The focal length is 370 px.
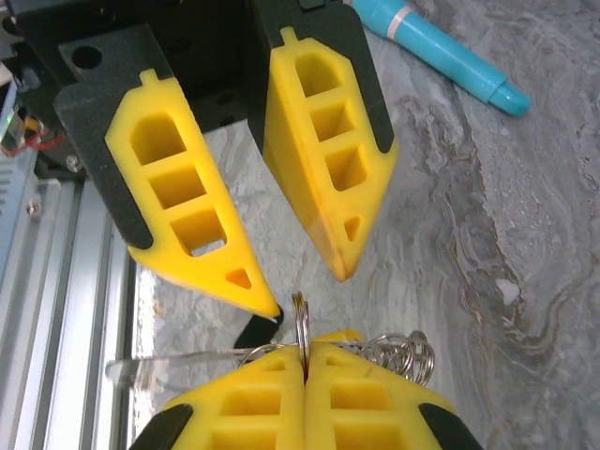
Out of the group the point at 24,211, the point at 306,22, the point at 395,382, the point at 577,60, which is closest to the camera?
the point at 395,382

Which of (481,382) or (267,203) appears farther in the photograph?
(267,203)

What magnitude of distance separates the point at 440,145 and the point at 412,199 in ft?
0.248

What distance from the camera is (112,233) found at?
0.303 meters

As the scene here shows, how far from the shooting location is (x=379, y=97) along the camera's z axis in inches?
3.87

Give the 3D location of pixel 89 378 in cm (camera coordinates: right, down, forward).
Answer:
(-14.6, 10.5, 24.9)

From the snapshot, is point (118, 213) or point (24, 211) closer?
point (118, 213)

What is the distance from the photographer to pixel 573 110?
40.4 cm

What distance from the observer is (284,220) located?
31.6cm

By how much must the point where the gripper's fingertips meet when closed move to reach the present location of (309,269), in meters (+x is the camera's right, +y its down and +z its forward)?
(0.006, 0.000, 0.202)

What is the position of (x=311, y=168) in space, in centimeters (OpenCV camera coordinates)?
(0.3, -1.5, 9.4)

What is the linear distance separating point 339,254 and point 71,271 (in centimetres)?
26.8

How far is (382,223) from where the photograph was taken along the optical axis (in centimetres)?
32.0

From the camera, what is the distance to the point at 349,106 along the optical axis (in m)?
0.096

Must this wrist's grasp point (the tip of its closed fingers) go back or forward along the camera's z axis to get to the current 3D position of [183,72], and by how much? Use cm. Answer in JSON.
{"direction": "forward", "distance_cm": 1.9}

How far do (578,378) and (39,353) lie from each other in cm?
38.8

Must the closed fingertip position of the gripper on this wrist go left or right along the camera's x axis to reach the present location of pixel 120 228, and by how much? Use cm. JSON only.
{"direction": "left", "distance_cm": 4.1}

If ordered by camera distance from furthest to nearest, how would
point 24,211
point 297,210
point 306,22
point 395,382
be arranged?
point 24,211
point 297,210
point 306,22
point 395,382

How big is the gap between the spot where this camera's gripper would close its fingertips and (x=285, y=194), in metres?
0.060

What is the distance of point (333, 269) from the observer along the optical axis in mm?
106

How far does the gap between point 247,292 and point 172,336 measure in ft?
0.667

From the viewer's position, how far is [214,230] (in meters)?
0.096

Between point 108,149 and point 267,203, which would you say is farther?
point 267,203

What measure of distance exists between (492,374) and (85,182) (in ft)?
1.207

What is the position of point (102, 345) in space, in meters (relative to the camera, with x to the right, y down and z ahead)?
(-0.142, 0.086, 0.260)

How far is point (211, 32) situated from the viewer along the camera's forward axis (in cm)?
10.2

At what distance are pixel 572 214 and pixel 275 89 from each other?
0.352 m
